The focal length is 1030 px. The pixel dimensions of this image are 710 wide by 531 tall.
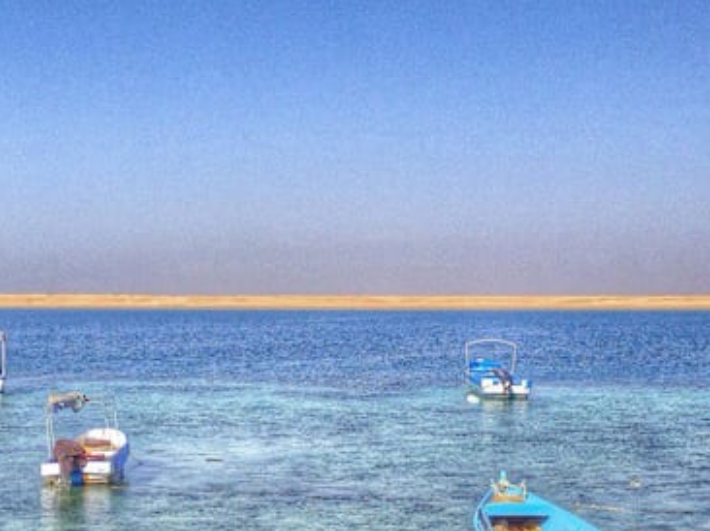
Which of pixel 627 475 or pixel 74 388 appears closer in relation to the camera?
pixel 627 475

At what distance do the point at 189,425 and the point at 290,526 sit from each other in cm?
2130

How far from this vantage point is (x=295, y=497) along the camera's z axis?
28518 millimetres

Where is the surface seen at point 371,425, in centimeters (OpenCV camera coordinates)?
(70, 725, 4615)

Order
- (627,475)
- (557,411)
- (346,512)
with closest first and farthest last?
(346,512), (627,475), (557,411)

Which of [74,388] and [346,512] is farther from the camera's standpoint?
[74,388]

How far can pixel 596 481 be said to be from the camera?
105ft

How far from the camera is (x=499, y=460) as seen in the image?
3638 centimetres

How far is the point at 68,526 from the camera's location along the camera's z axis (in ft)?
78.9

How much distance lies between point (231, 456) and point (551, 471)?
36.0 feet

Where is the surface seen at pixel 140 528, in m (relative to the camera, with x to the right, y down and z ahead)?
(-5.19, 6.38, 24.13)

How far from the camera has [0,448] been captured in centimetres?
3754

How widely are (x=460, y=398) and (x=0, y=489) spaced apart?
116 ft

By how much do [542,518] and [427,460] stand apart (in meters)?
14.1

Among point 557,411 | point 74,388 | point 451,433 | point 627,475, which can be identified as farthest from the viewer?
point 74,388

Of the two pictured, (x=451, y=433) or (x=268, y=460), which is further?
(x=451, y=433)

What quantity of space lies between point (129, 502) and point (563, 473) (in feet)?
47.0

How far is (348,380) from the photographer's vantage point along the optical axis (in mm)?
71978

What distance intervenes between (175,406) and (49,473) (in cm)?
2533

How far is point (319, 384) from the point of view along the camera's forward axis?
68.4m

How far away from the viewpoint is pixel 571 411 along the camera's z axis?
53.9 m

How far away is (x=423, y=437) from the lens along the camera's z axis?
42482mm

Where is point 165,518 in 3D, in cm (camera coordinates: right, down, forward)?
(-479, 644, 2533)
